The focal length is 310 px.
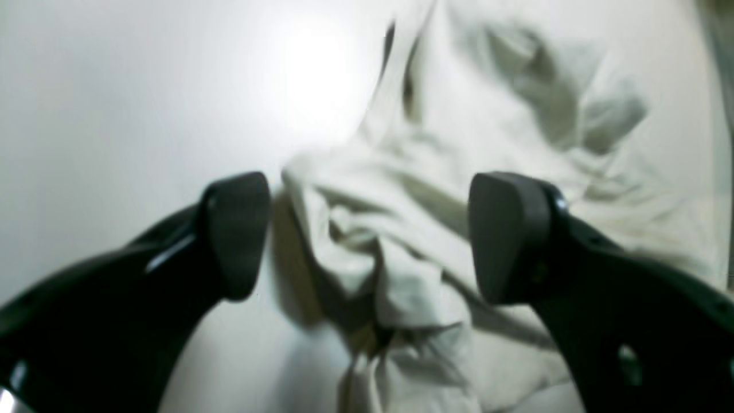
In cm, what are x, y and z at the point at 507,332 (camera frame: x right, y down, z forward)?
(10.7, 9.8, 24.6)

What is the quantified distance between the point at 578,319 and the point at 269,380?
17.9 cm

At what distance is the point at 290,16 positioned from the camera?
201 millimetres

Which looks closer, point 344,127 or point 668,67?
point 344,127

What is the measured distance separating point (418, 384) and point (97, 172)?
21.6 centimetres

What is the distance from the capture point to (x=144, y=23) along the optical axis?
0.552 feet

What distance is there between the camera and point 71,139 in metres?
0.155

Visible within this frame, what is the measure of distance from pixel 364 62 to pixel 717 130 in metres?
0.545

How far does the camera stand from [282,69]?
19.9cm

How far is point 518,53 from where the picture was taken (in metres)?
0.270

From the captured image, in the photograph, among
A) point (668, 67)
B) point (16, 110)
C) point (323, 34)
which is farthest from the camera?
point (668, 67)

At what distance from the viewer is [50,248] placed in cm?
15.0

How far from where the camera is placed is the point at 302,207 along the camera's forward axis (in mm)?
181

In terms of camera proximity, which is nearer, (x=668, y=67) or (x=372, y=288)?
(x=372, y=288)

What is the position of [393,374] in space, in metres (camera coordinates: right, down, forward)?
(0.012, 0.102, 0.193)

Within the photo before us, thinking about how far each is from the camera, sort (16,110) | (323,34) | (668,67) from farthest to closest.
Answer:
(668,67) > (323,34) > (16,110)

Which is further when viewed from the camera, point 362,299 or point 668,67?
point 668,67

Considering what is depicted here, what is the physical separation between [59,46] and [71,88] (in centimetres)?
2.1

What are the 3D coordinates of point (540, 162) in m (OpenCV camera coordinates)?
(0.156, -0.044, 0.291)

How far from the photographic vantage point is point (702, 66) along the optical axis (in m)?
0.439

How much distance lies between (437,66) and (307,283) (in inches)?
7.52

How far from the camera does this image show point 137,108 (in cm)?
16.7

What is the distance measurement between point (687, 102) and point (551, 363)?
1.357 feet
